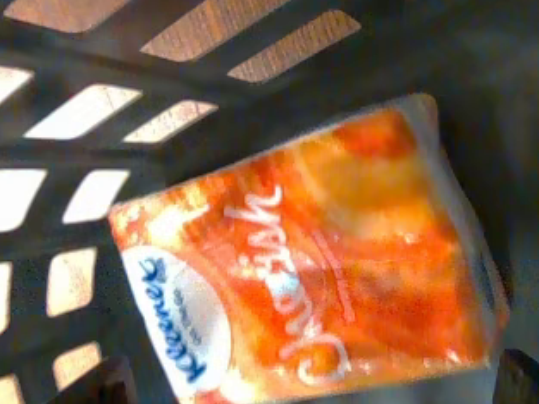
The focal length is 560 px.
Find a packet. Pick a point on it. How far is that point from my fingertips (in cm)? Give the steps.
Where the fingertips would meet: at (312, 382), depth ≈ 9.5 cm
Packet: at (314, 281), depth ≈ 10.8 cm
Ahead = object depth - fingertip depth = 10.8 - 9.5 = 1.3 cm
Right of the fingertips ≈ 0.0 cm
Down from the fingertips ≈ -1.5 cm
Total distance = sqrt(ahead^2 + right^2 + down^2) = sqrt(1.3^2 + 0.0^2 + (-1.5)^2) = 2.0 cm
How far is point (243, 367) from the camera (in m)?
0.117
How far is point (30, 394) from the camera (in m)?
0.131
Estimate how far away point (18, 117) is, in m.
0.095
